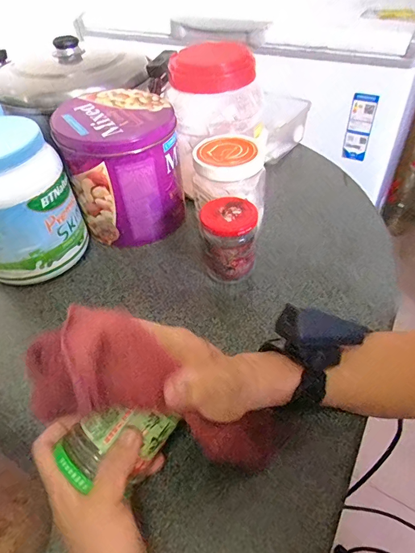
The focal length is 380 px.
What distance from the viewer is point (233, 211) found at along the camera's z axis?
0.432 m

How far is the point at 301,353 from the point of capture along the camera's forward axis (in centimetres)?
30.5

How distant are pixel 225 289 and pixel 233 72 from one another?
27.9cm

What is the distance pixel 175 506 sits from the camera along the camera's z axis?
308mm

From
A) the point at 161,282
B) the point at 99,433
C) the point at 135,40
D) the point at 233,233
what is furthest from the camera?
the point at 135,40

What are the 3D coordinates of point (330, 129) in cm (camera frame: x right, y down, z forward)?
(36.5, -43.8, 113.3)

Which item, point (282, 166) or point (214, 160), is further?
point (282, 166)

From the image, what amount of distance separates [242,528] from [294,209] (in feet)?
1.406

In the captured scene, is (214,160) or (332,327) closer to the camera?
(332,327)

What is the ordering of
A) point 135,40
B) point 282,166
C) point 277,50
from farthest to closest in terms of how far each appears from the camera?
1. point 135,40
2. point 277,50
3. point 282,166

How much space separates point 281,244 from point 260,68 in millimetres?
812

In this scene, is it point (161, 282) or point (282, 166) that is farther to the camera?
point (282, 166)

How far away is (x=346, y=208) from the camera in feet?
1.871

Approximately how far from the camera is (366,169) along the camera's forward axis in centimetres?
126.1

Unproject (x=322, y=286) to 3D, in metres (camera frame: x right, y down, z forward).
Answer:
(0.141, 0.012, 0.466)

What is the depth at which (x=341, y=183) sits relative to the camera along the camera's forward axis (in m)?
0.607

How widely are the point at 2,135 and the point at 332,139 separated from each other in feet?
3.215

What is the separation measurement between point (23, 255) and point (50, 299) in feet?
0.209

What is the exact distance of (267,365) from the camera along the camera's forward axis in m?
0.320

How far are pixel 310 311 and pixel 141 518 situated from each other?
21.4 centimetres

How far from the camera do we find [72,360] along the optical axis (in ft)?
0.709

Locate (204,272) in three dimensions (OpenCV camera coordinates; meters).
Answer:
(-0.004, -0.005, 0.489)

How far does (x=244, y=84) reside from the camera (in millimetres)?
491
